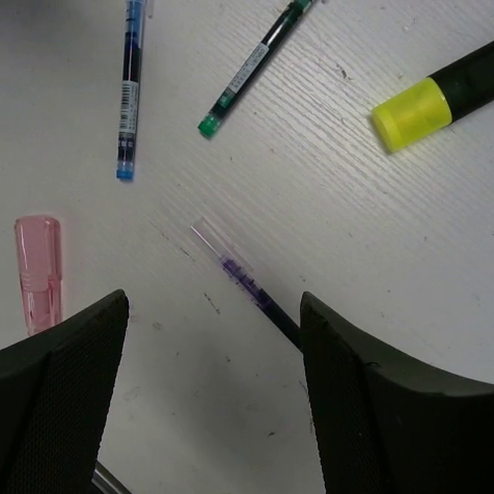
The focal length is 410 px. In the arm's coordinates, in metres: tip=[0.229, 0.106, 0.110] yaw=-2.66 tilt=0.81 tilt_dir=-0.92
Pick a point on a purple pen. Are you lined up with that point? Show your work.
Purple pen: at (232, 264)
Going straight down, the gripper lands at: (248, 267)
Error right in the picture ≈ -0.009 m
Error up in the picture ≈ 0.002 m
Picture right, in the arm's axes = (cos(yaw), sin(yaw)) = (cos(-2.66), sin(-2.66)) = (-0.886, -0.463)
Picture up, in the arm's axes = (-sin(yaw), cos(yaw)) = (0.463, -0.886)
Move = error right · picture right + error up · picture up = -0.009 · (-0.886, -0.463) + 0.002 · (0.463, -0.886) = (0.009, 0.002) m
Target = tip + move = (0.229, 0.106) + (0.009, 0.002) = (0.238, 0.108) m
Length of the move = √(0.009² + 0.002²) = 0.009 m
Lined up (within 0.02 m)? 0.009 < 0.02, so yes
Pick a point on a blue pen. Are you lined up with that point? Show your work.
Blue pen: at (129, 104)
Going straight down, the gripper lands at: (248, 267)
Error right in the picture ≈ -0.070 m
Error up in the picture ≈ 0.097 m
Picture right, in the arm's axes = (cos(yaw), sin(yaw)) = (cos(-2.66), sin(-2.66)) = (-0.886, -0.463)
Picture up, in the arm's axes = (-sin(yaw), cos(yaw)) = (0.463, -0.886)
Move = error right · picture right + error up · picture up = -0.070 · (-0.886, -0.463) + 0.097 · (0.463, -0.886) = (0.107, -0.054) m
Target = tip + move = (0.229, 0.106) + (0.107, -0.054) = (0.336, 0.052) m
Length of the move = √(0.107² + (-0.054)²) = 0.120 m
Lined up (within 0.02 m)? 0.120 ≥ 0.02, so no
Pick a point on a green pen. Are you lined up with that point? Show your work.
Green pen: at (269, 44)
Going straight down, the gripper lands at: (248, 267)
Error right in the picture ≈ 0.013 m
Error up in the picture ≈ 0.125 m
Picture right, in the arm's axes = (cos(yaw), sin(yaw)) = (cos(-2.66), sin(-2.66)) = (-0.886, -0.463)
Picture up, in the arm's axes = (-sin(yaw), cos(yaw)) = (0.463, -0.886)
Move = error right · picture right + error up · picture up = 0.013 · (-0.886, -0.463) + 0.125 · (0.463, -0.886) = (0.046, -0.117) m
Target = tip + move = (0.229, 0.106) + (0.046, -0.117) = (0.275, -0.011) m
Length of the move = √(0.046² + (-0.117)²) = 0.126 m
Lined up (within 0.02 m)? 0.126 ≥ 0.02, so no
